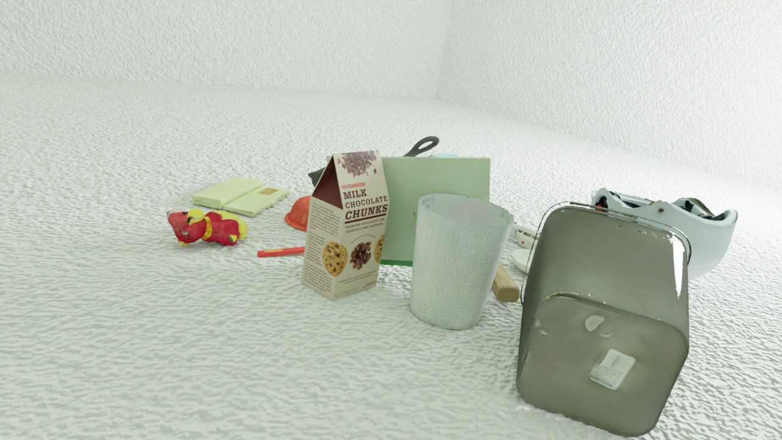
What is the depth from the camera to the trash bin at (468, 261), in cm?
79.5
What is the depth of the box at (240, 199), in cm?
116.1
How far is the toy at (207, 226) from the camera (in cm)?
92.2
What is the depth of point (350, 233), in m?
0.785
